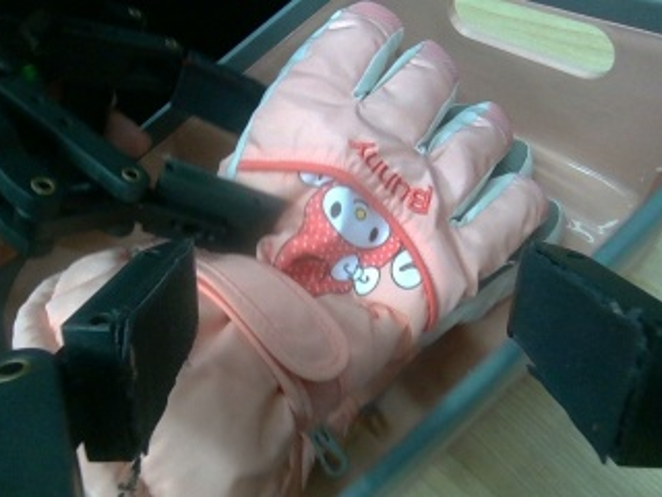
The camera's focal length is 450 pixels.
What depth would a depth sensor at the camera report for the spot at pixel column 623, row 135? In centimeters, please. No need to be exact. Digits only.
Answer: 19
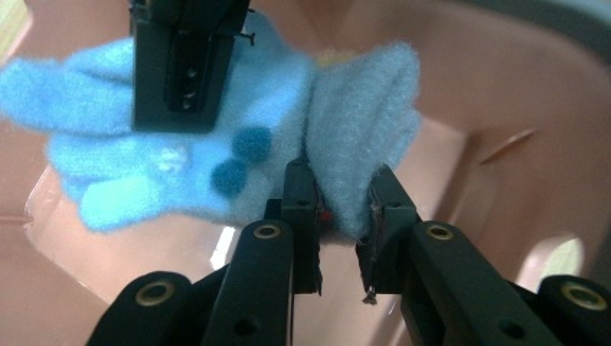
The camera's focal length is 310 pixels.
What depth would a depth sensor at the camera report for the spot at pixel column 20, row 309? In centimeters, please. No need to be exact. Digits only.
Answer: 15
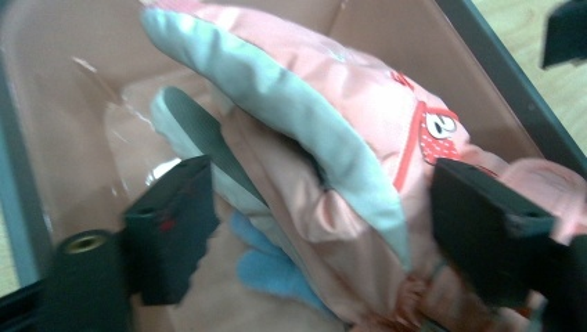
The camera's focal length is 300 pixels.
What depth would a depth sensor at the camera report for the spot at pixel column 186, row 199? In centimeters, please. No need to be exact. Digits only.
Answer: 8
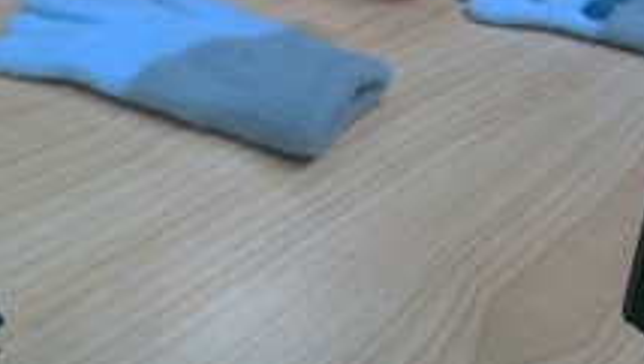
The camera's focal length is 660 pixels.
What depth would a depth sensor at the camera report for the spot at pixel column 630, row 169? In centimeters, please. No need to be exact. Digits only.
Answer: 22
